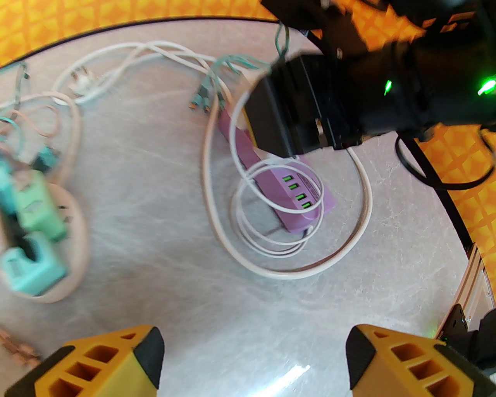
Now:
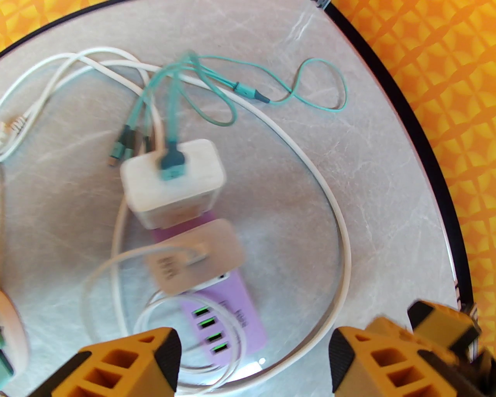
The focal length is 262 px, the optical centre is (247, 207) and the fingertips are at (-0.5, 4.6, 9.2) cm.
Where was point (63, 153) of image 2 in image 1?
[147, 100]
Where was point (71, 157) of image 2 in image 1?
[155, 102]
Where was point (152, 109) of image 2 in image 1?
[219, 80]
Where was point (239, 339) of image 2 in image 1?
[318, 200]
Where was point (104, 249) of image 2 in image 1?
[193, 157]
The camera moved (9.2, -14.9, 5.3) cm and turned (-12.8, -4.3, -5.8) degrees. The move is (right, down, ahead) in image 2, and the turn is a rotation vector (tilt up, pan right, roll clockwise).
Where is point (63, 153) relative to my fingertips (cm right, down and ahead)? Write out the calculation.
Match in image 1: (147, 100)
Lens distortion: too large to triangulate
Depth by eye ≈ 19.6 cm
Right of the camera ≈ -17.7 cm
Down from the camera ≈ -5.2 cm
Offset = (right, down, depth) - fingertips = (-17.7, -5.2, 19.6) - (-0.5, 4.6, 9.2) = (-17.2, -9.8, 10.4) cm
Between the fingers? no
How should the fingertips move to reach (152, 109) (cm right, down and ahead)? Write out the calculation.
Match in image 1: (219, 80)
Lens distortion: too large to triangulate
Depth by eye ≈ 22.3 cm
Right of the camera ≈ -9.1 cm
Down from the camera ≈ -9.4 cm
Offset = (right, down, depth) - fingertips = (-9.1, -9.4, 22.3) - (-0.5, 4.6, 9.2) = (-8.6, -14.0, 13.1) cm
Between the fingers? no
